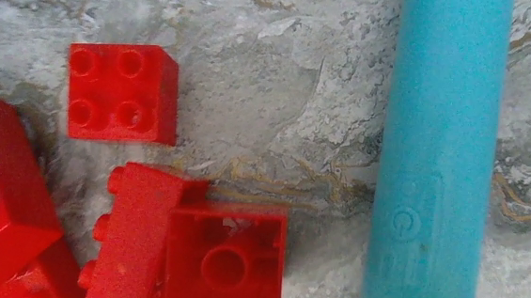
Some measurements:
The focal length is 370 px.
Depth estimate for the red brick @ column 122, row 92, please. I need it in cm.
12.0 cm

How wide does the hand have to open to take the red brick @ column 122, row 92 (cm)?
3.5 cm

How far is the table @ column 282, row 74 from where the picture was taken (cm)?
13.6 cm

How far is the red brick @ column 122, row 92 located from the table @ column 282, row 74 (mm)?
56 mm

